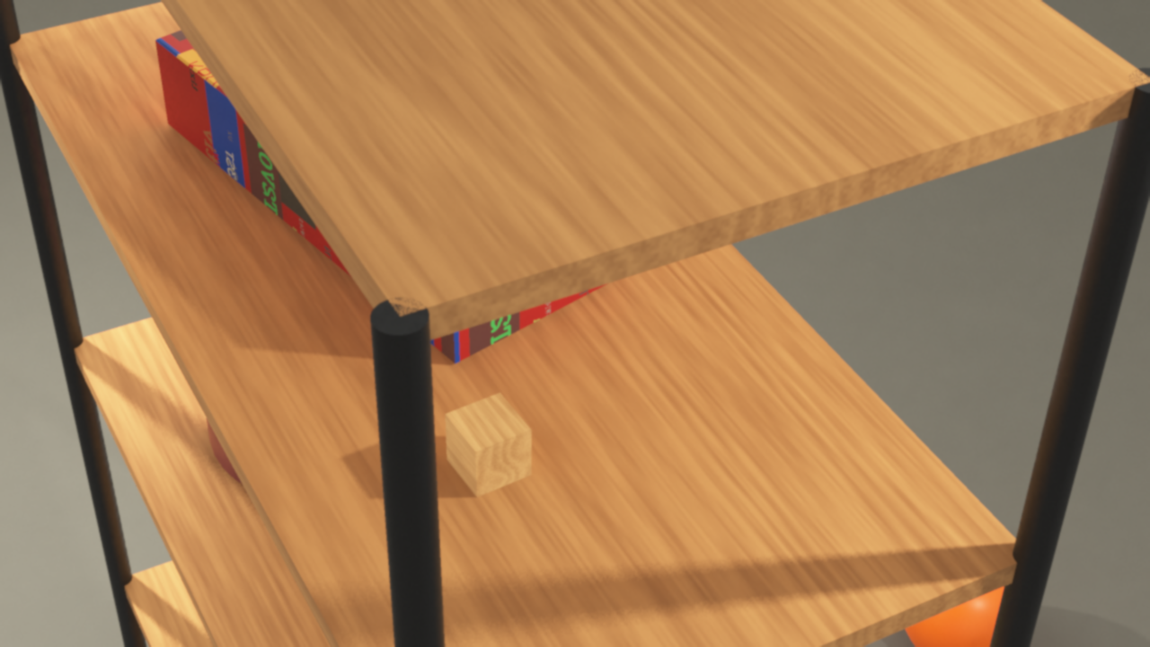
Of the surface at 690,13 and the cube at 488,444, which sits deeper in the scene?
the cube at 488,444

Of the surface at 970,465 and the surface at 702,643, which sits deeper in the scene?
the surface at 970,465

Of the surface at 211,239 and the surface at 688,560, which sits deeper in the scene?
the surface at 211,239

Of the surface at 517,324 and the surface at 976,221, which sits deeper in the scene?
the surface at 976,221

How far is the cube at 488,444 from the surface at 702,643?
approximately 9.0 cm

Report the point-to-point distance between the surface at 976,221 and the surface at 517,324.
approximately 98.8 cm

